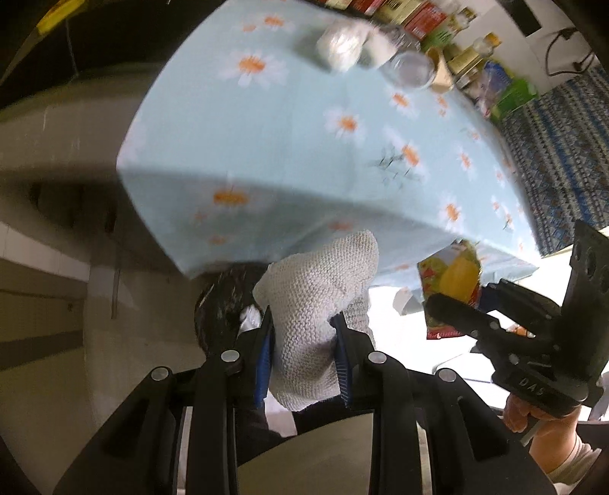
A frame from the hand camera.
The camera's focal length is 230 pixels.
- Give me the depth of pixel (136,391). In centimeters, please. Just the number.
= 5.3
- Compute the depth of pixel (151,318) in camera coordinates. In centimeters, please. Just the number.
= 76.7
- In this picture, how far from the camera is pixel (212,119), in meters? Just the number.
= 0.132
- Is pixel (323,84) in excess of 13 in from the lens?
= no
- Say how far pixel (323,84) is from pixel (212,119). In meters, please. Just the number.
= 0.118
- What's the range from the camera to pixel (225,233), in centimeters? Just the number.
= 24.6
